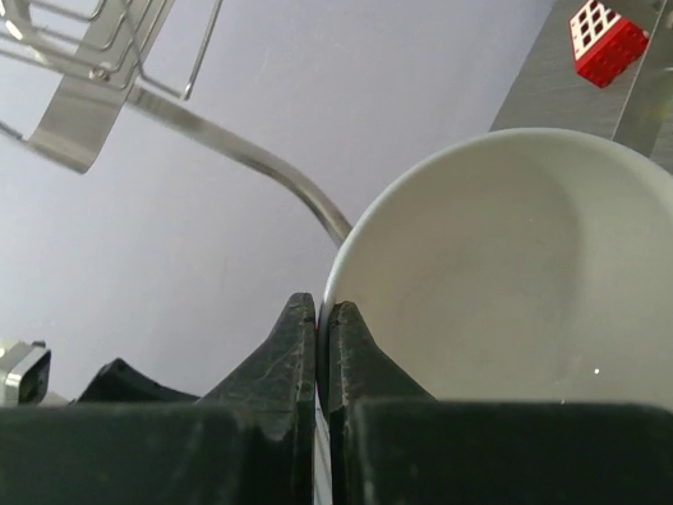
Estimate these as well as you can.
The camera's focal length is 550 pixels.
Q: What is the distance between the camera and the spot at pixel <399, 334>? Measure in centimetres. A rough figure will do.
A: 16 cm
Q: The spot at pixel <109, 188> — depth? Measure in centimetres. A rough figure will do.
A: 72 cm
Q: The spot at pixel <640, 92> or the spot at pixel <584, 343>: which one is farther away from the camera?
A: The spot at pixel <640, 92>
